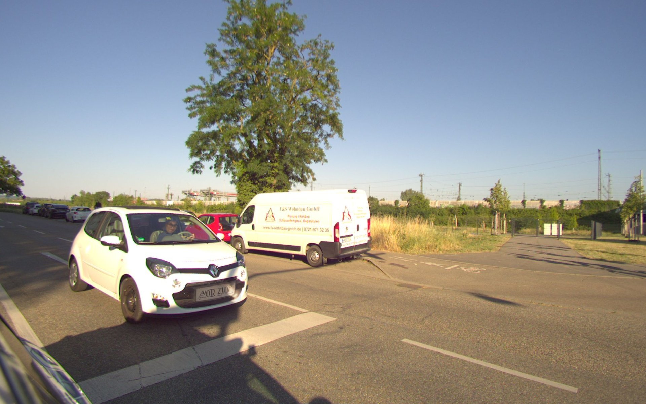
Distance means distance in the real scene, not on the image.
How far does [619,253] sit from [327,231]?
1673cm

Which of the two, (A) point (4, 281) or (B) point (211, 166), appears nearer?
(A) point (4, 281)

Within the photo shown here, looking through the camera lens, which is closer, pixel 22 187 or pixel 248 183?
pixel 248 183

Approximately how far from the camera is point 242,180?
23652mm

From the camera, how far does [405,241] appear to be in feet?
47.3

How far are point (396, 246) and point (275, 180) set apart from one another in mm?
11720

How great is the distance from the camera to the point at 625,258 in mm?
15312

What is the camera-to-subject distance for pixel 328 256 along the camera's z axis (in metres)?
10.4

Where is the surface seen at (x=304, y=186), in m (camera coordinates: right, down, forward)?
(-1.06, -1.16, 27.43)

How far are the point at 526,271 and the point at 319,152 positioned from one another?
15491 millimetres

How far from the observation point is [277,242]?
11929 mm

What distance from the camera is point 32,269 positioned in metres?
7.76

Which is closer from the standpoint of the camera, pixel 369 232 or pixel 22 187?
pixel 369 232

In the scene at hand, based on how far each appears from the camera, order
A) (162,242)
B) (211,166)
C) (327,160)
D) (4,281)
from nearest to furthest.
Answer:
1. (162,242)
2. (4,281)
3. (327,160)
4. (211,166)

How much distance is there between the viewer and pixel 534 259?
44.5ft

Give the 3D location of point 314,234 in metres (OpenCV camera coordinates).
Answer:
(-0.10, 1.05, 10.79)

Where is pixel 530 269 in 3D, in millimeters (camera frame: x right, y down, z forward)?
(6916, 2177, 10930)

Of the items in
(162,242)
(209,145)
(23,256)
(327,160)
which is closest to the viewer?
(162,242)

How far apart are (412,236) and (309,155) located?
10.2 m

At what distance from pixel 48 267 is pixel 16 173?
279 feet

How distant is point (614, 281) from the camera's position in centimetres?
924

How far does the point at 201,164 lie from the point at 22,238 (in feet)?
36.5

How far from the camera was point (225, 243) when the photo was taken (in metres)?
5.45
